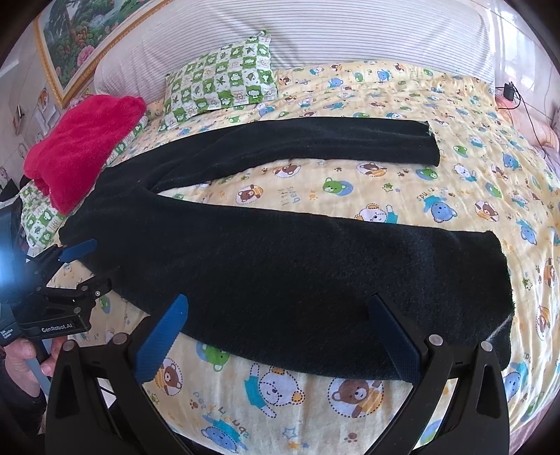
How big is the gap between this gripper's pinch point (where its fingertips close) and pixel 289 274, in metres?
0.017

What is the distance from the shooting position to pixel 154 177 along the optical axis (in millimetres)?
315

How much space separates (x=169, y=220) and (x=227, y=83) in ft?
1.260

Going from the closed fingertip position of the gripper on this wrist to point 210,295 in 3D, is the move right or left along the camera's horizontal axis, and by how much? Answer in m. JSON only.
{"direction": "left", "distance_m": 0.051}

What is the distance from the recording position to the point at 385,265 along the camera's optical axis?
127mm

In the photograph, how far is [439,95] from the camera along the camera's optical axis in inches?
12.02

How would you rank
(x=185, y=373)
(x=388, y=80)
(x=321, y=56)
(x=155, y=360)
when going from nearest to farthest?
(x=155, y=360) < (x=185, y=373) < (x=388, y=80) < (x=321, y=56)

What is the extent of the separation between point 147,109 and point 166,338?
82.0cm

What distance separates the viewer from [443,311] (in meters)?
0.095

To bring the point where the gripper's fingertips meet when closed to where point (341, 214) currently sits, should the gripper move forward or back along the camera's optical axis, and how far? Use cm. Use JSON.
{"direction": "forward", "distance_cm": 4.5}

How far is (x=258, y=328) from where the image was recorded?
124 mm

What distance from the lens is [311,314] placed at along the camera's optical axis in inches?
4.77

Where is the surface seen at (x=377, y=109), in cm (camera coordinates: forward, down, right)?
(28.7, -20.0, 16.5)

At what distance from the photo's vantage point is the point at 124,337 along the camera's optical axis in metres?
0.061

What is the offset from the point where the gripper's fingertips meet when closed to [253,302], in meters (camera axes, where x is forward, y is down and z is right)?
(0.008, 0.011, -0.017)

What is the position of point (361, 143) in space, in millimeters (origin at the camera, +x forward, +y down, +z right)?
(217, -99, 94)

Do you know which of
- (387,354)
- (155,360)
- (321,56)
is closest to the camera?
(155,360)

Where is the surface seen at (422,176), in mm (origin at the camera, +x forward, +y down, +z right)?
(181, -56, 149)

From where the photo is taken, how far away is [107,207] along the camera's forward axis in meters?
0.313

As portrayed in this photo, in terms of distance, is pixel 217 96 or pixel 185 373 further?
pixel 217 96

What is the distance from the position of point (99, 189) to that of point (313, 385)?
541 mm

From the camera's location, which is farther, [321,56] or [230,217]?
[321,56]

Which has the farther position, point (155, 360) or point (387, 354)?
point (387, 354)

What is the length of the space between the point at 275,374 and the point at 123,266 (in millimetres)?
214

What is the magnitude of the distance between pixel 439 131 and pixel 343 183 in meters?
0.201

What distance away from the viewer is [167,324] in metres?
0.083

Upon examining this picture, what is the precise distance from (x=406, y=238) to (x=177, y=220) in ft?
0.738
